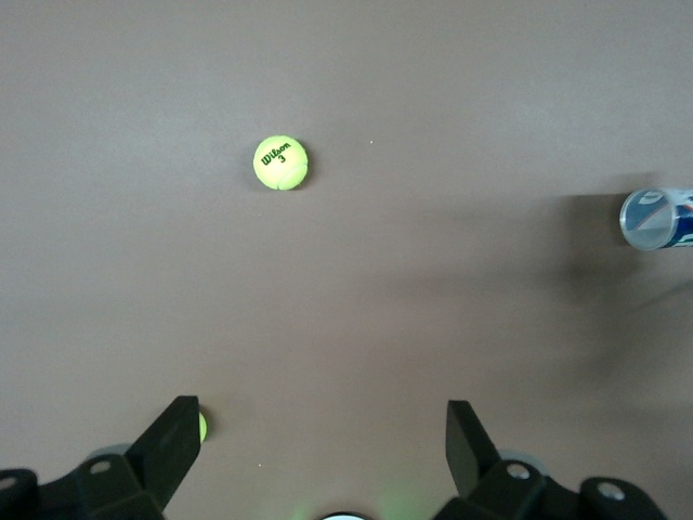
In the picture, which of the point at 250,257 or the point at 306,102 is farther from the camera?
the point at 250,257

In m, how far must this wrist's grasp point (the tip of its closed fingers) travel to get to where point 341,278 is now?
0.446

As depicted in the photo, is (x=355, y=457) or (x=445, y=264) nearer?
(x=445, y=264)

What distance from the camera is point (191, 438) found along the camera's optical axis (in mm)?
146

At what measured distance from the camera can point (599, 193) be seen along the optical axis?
0.589m

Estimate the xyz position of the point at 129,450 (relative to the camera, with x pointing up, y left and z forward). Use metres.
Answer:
(-0.051, 0.061, 0.116)

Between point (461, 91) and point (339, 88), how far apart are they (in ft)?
0.536

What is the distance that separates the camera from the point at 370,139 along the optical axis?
0.568 m

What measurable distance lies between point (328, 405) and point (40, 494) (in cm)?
57.4

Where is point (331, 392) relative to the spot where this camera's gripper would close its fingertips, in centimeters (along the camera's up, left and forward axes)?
(-13.4, 1.7, 48.0)

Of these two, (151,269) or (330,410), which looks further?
(330,410)

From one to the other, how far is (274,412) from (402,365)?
0.692 feet

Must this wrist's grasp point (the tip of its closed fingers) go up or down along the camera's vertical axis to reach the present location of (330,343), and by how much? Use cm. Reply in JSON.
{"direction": "down", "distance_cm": 5.6}

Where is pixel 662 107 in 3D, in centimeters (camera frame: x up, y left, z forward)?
(21.4, -42.6, 56.8)

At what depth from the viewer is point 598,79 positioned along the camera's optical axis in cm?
55.8

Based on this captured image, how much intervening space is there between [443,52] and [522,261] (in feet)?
1.010

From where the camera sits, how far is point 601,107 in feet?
1.856

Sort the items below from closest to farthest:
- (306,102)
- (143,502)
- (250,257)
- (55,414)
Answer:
(143,502) → (306,102) → (250,257) → (55,414)

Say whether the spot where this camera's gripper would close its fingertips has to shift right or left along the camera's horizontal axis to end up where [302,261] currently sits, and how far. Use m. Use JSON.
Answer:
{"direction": "left", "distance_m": 0.057}

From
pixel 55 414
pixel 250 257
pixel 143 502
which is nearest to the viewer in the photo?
pixel 143 502

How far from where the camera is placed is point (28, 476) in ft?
0.327

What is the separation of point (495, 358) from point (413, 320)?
5.58 inches

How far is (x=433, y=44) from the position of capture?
54.5cm

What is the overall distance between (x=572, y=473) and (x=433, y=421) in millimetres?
251

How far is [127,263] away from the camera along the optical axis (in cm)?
59.8

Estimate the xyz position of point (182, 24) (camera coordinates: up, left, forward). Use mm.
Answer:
(309, 216, 535)

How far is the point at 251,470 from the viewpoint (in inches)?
26.43
